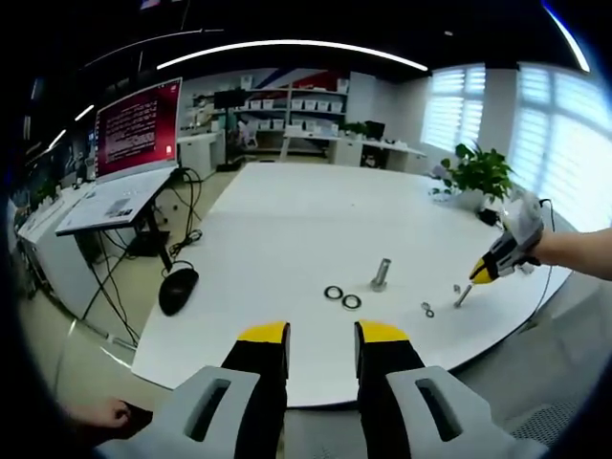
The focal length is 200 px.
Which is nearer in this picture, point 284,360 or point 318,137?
point 284,360

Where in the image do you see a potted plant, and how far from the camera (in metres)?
(478,177), 0.697 metres

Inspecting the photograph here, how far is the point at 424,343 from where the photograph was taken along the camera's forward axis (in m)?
0.271

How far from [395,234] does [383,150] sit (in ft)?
11.440

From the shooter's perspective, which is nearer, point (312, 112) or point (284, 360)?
point (284, 360)

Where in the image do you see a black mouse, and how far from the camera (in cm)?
(177, 287), 29.4 cm

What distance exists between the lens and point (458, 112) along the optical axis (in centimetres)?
232.0

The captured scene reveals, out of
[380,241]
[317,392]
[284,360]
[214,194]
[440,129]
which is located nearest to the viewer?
[284,360]

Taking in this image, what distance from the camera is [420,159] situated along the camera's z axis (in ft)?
10.276

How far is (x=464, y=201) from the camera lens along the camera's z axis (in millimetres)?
846

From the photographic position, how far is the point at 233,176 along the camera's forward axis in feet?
10.867

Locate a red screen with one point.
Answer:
(139, 124)

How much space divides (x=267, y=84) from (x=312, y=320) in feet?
18.512

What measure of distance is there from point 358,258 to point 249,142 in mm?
4366

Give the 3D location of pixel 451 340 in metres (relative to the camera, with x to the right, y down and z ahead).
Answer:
(0.241, 0.195, 0.268)

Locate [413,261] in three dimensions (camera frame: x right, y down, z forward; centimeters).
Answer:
(23.7, 7.2, 46.3)

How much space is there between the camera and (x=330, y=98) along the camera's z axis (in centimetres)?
429.9

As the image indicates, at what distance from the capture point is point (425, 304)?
1.135 feet

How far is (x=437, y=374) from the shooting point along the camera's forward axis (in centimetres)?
5.0

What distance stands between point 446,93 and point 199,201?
14.871ft
